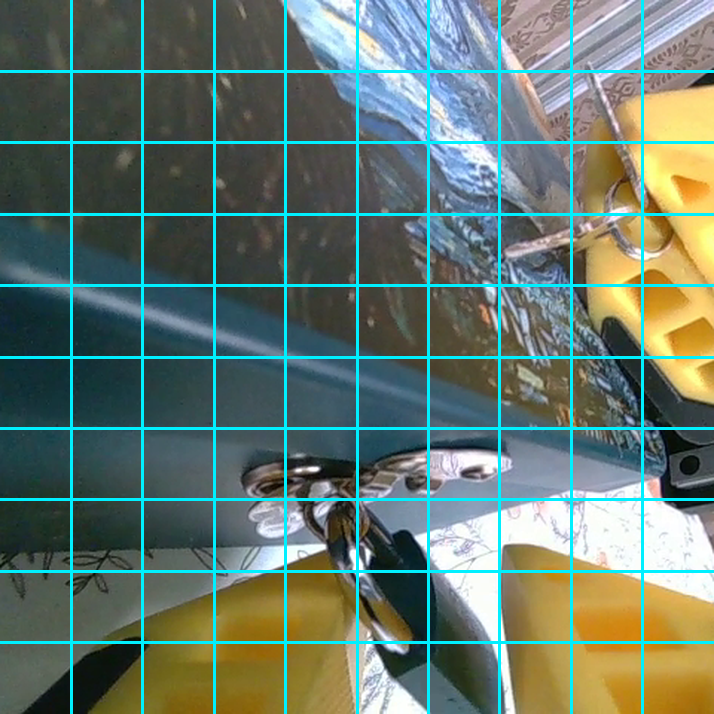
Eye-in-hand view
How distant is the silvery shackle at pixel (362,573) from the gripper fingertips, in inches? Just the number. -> 0.8
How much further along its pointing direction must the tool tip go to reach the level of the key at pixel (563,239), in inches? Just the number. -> 1.3
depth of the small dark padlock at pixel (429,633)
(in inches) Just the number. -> 3.2
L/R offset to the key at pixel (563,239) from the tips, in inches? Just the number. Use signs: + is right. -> 0.9
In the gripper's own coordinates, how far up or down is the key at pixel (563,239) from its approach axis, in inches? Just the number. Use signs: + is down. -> -1.8
